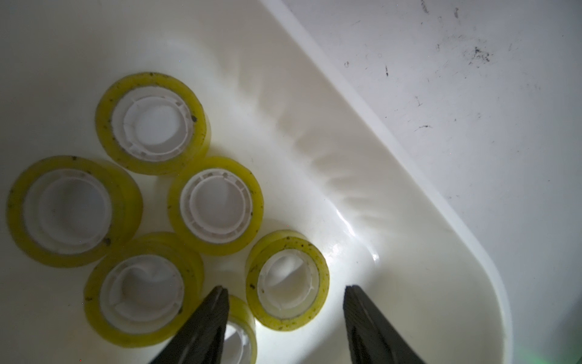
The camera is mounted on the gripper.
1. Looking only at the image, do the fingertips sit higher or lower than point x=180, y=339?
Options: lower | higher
higher
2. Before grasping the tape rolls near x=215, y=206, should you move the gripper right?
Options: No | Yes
No
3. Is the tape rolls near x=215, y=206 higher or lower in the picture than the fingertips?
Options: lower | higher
higher
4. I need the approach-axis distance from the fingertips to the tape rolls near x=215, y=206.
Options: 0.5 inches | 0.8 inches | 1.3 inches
1.3 inches
